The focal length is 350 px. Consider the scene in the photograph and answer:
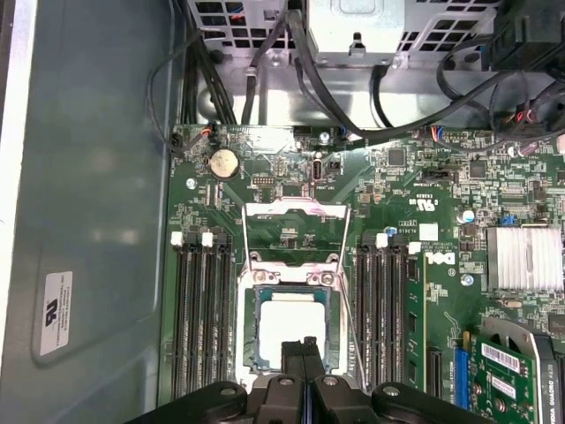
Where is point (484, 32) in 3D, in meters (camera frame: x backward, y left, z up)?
(-0.238, -0.140, 0.126)

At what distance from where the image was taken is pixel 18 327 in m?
0.12

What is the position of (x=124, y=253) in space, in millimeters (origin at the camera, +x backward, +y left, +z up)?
(-190, 85, -21)

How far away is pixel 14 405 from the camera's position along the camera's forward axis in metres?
0.12

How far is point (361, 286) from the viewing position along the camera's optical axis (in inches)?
9.42

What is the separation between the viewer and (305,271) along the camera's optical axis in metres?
0.24

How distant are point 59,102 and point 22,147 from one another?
37 millimetres

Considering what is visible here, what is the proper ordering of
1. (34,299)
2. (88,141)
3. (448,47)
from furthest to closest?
(448,47)
(88,141)
(34,299)

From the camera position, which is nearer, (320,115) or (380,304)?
(380,304)

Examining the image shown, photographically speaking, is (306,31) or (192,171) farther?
(192,171)

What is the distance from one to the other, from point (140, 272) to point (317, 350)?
0.12m

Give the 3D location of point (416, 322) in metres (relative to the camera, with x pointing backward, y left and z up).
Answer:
(-0.217, -0.084, -0.067)

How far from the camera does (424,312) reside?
20.8 cm

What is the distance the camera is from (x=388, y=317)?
23.6 centimetres

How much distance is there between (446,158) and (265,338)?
0.587 ft

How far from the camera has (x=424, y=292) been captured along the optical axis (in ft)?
0.69

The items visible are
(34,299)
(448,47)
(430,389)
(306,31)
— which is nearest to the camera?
(34,299)

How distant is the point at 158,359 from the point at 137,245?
8.8 centimetres

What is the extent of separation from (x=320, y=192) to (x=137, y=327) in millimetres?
147

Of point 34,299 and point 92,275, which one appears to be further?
point 92,275

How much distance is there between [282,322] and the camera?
0.763 ft

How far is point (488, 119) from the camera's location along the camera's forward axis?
25.0cm

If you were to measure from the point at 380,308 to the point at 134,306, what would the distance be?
158mm
